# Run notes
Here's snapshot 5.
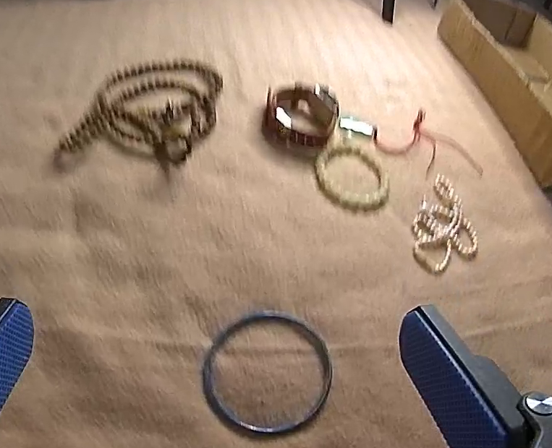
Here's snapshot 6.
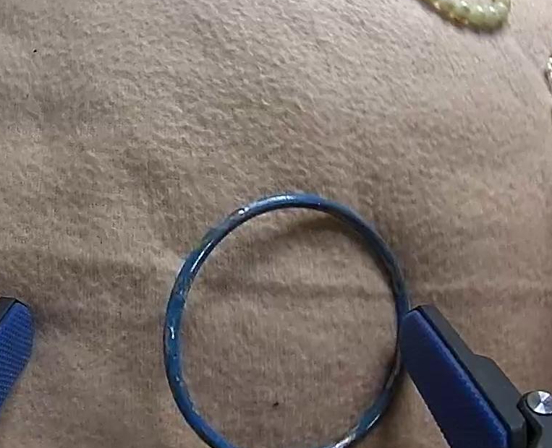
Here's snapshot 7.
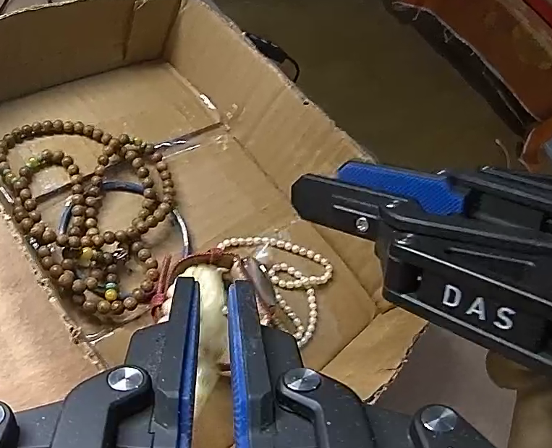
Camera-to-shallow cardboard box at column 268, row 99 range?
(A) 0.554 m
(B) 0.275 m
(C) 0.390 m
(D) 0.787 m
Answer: (B) 0.275 m
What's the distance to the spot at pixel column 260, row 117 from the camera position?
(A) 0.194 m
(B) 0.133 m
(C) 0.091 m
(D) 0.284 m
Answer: (D) 0.284 m
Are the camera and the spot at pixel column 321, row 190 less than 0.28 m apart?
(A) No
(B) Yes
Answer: (B) Yes
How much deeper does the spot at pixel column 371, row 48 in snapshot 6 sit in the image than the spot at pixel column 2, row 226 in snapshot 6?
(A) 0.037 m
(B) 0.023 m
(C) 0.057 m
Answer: (A) 0.037 m
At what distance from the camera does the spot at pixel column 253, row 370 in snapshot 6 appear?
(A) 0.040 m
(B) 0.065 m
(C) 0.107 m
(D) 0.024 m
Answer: (C) 0.107 m
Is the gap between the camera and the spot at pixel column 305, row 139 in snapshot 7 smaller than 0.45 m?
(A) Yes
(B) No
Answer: (A) Yes
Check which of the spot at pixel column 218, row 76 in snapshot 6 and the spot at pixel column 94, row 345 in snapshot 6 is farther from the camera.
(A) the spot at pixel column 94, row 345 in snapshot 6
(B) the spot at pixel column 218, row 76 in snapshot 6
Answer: (B) the spot at pixel column 218, row 76 in snapshot 6
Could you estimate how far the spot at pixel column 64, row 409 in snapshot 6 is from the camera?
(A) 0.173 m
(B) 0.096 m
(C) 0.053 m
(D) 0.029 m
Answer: (B) 0.096 m
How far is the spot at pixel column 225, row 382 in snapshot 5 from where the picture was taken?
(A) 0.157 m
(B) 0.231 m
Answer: (B) 0.231 m
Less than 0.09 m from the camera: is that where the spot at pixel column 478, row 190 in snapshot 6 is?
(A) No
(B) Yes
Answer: (A) No
